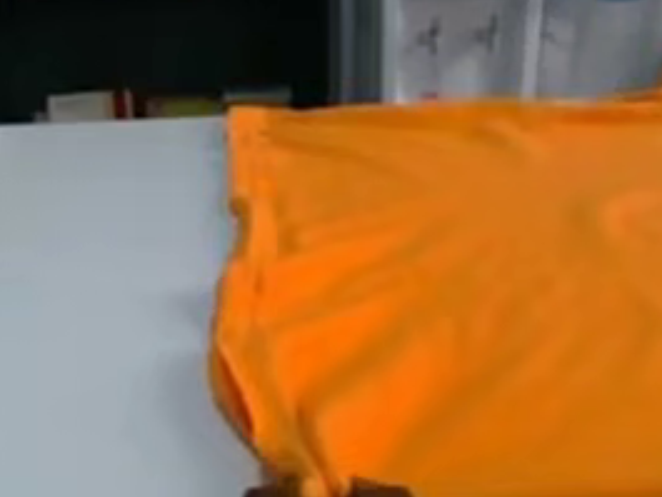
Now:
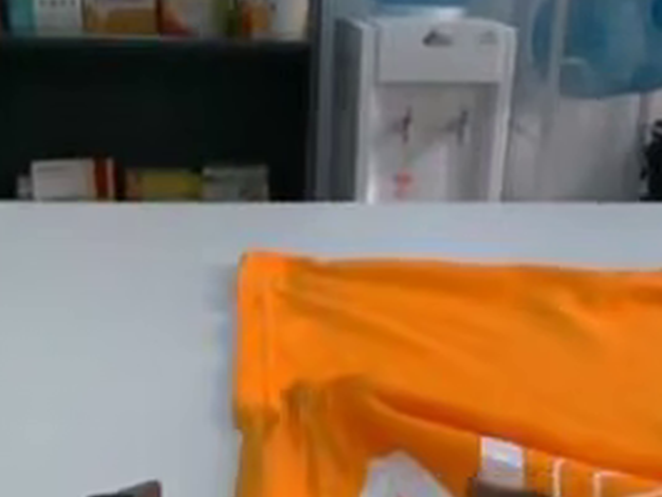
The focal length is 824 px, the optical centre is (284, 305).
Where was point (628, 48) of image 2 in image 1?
out of view
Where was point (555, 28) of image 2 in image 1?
out of view
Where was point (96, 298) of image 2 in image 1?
[129, 215]
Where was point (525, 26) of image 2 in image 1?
out of view
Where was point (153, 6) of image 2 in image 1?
out of view
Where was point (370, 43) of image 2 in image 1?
out of view
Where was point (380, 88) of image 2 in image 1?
out of view
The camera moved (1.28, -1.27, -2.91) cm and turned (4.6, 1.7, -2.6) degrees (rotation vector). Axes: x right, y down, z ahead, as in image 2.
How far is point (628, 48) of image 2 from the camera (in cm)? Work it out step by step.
Match in image 1: out of view, so can't triangulate
Depth by eye: about 153.0 cm
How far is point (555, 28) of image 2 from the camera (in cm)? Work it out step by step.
Match in image 1: out of view, so can't triangulate
Depth by eye: about 161.3 cm
